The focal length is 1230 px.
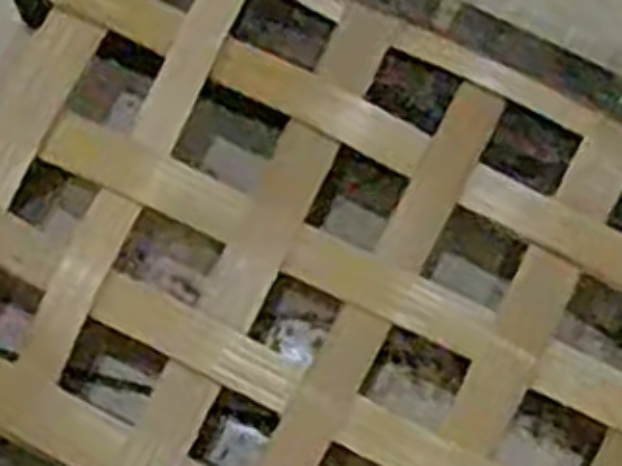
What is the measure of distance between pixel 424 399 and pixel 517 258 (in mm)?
67

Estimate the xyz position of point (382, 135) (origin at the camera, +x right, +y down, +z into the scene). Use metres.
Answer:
(0.028, -0.038, 0.491)

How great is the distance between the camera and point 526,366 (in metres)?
0.470

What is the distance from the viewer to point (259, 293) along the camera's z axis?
476mm

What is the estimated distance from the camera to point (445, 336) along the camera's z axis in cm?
47.3

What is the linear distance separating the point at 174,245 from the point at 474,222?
0.118 metres

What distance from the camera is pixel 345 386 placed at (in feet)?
1.533

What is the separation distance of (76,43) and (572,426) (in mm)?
244

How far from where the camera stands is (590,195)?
1.597ft

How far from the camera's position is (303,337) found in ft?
1.554

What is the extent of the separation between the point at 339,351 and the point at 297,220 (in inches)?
2.13

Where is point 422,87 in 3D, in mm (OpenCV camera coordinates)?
(45, -58, 496)

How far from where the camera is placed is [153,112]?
0.488 metres

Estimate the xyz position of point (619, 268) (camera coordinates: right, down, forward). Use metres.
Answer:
(0.120, 0.014, 0.479)

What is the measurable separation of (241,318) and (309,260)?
0.114ft

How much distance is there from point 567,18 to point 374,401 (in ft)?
0.680

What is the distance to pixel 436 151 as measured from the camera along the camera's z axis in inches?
19.31

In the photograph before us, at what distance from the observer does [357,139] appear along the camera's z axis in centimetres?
49.1
